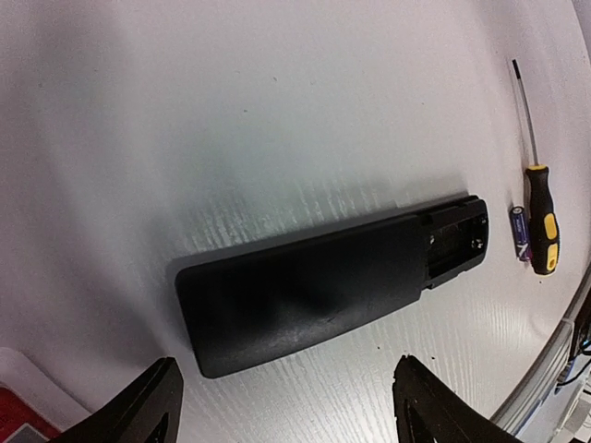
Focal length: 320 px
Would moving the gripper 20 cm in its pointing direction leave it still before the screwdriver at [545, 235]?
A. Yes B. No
B
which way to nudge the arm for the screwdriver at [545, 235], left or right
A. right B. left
A
